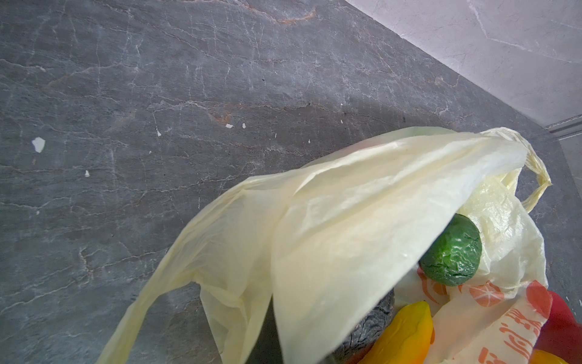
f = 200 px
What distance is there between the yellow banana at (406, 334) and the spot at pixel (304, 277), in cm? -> About 16.8 cm.
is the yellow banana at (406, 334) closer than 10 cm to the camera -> no
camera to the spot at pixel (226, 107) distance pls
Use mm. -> Its depth is about 202 mm.
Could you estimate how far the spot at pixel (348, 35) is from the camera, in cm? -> It's roughly 31.1 cm from the lens.
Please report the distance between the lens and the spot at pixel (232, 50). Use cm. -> 22.3 cm.
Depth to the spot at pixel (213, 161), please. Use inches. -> Approximately 7.2 in.
